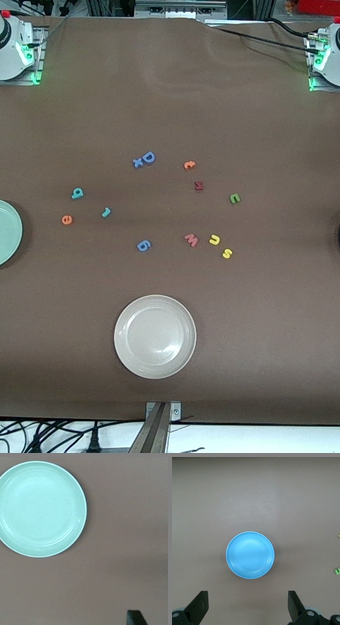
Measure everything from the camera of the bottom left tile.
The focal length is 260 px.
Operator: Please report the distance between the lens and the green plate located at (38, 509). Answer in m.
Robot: 0.540
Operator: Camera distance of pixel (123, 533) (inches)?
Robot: 22.3
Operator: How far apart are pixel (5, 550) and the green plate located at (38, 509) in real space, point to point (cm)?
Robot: 11.9
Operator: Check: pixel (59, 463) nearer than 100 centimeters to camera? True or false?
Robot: true
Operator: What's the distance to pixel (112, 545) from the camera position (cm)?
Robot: 57.2
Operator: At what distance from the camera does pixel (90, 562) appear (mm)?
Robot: 580
